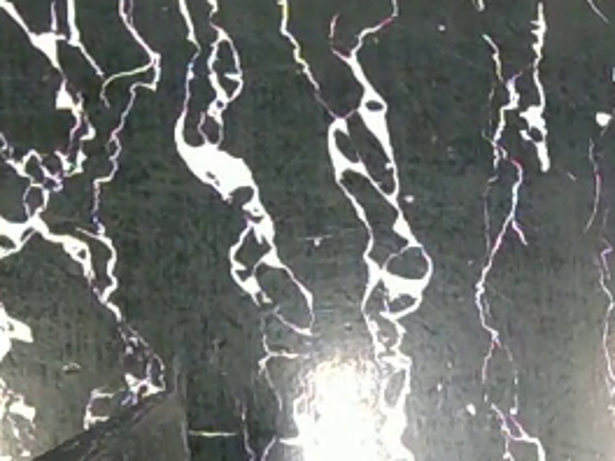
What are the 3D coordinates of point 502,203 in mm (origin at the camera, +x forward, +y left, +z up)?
(354, -77, 11)

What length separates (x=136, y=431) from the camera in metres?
0.13

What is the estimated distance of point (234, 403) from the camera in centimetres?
32.5

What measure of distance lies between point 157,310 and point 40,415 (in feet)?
0.17

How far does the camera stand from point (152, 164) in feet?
1.10

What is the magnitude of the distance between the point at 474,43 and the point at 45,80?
0.523ft

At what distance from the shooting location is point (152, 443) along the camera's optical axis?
0.13 metres

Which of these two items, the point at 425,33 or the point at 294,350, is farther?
the point at 425,33

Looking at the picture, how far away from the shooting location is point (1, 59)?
1.092 feet

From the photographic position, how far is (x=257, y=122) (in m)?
0.34

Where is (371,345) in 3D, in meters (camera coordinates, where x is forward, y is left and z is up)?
(0.336, -0.024, -0.043)

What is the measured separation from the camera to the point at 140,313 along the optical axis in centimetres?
32.5

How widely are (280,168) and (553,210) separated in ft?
0.36

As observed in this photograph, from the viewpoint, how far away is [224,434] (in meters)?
0.32

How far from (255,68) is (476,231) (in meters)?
0.10

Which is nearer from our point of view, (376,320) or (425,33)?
(376,320)

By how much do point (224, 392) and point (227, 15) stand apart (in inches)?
5.41

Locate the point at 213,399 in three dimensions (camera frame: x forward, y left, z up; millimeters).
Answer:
(324, 32, -60)

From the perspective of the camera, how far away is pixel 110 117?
33.5 cm

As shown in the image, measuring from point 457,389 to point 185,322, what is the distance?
103mm
